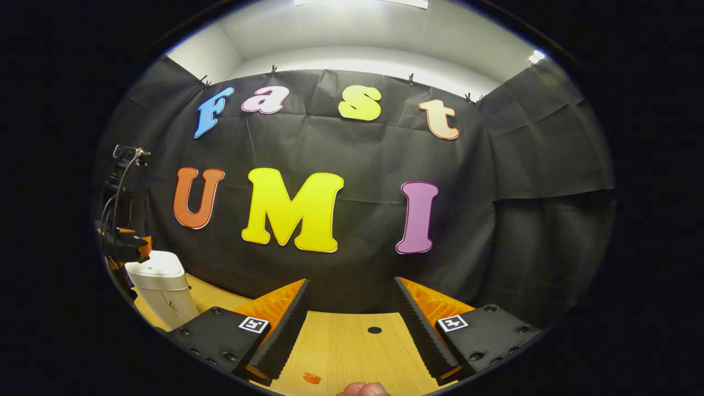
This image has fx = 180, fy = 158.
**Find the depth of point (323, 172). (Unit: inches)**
about 23.5 in

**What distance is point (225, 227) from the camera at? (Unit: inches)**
about 21.2 in

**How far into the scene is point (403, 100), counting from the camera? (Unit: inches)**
about 29.2 in

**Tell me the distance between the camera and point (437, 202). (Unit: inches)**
about 24.4 in

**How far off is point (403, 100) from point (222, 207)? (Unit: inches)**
about 39.7 in

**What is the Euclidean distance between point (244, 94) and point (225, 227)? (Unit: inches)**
about 29.7 in

